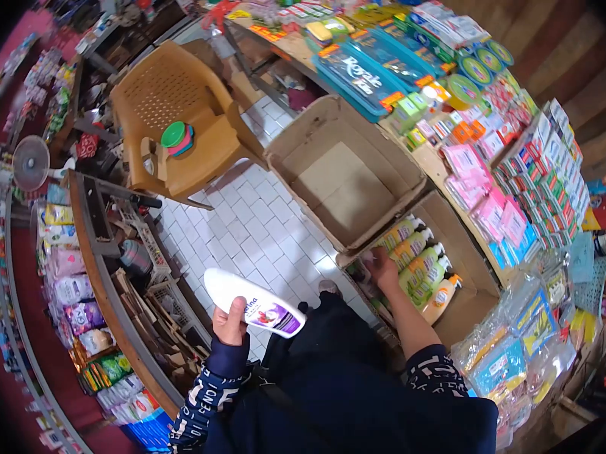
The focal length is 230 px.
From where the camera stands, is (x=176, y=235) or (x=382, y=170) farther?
(x=176, y=235)

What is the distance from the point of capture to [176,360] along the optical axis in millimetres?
784

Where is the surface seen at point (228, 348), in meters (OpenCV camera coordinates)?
(-0.109, 0.175, 0.290)

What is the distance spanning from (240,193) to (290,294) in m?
0.683

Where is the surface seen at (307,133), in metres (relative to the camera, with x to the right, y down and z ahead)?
(0.014, -0.287, 0.671)

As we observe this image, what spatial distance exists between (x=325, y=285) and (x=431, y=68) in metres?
1.131

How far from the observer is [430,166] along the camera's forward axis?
1.662ft

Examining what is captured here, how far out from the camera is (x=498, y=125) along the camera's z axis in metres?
0.441

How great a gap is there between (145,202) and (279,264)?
1.050m

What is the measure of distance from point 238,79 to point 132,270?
146.4cm

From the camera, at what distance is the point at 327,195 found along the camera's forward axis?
0.876 meters

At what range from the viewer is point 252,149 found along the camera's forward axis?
1031 mm

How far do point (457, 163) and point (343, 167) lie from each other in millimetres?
487

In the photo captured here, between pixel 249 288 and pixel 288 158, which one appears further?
pixel 288 158

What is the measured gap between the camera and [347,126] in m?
0.721

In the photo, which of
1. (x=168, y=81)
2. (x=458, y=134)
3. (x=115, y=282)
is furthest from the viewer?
(x=168, y=81)

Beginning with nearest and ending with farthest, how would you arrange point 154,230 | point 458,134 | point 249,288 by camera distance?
point 249,288 → point 458,134 → point 154,230

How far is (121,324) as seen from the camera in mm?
640

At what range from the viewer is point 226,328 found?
11.70 inches

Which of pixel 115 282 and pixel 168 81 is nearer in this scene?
pixel 115 282

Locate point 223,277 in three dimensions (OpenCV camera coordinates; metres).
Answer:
(-0.111, 0.071, 0.305)

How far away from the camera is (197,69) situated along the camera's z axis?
2.811 feet

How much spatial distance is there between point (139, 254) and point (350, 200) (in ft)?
3.542
